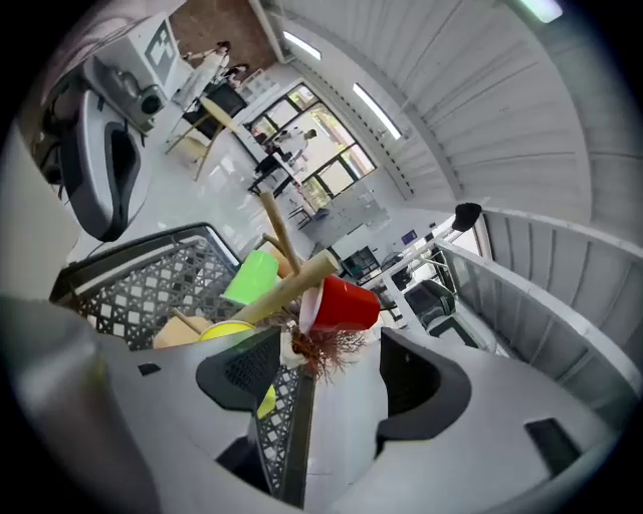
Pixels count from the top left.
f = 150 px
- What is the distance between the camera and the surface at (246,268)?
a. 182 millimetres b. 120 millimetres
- a
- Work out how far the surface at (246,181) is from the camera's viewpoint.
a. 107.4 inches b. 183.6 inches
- a
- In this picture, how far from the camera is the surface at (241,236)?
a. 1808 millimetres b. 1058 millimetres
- a
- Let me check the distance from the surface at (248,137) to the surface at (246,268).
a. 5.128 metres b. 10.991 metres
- a
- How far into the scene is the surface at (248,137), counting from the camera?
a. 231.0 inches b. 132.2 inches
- b
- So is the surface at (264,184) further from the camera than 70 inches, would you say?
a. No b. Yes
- b
